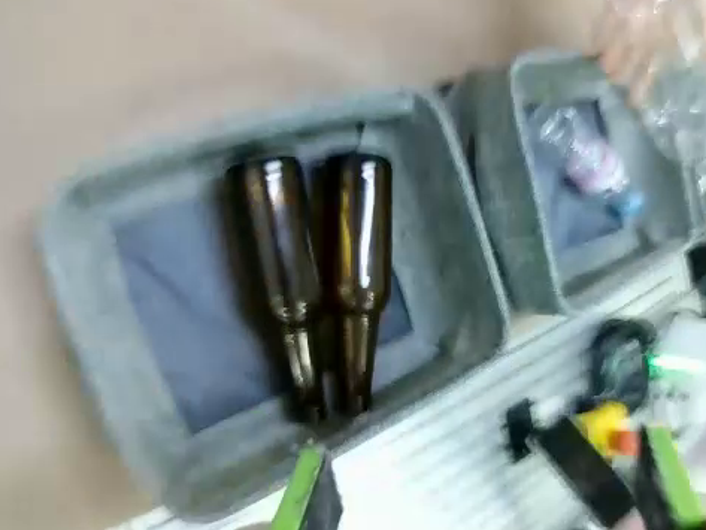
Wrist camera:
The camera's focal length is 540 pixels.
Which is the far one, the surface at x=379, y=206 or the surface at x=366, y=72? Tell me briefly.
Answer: Probably the surface at x=366, y=72.
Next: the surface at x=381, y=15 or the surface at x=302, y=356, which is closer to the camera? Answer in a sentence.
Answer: It looks like the surface at x=302, y=356 is nearer.
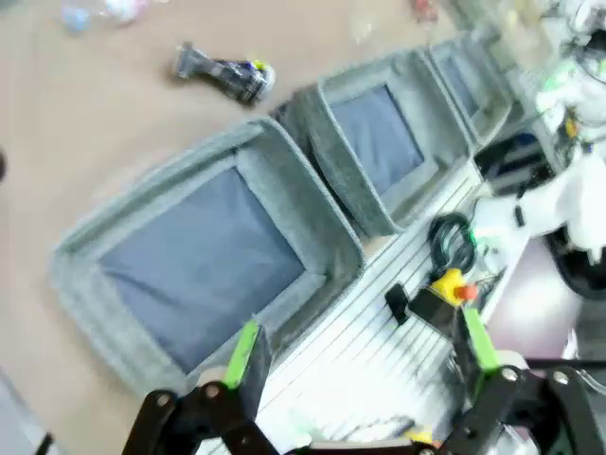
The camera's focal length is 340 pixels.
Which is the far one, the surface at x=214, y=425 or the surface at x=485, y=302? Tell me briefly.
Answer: Probably the surface at x=485, y=302.
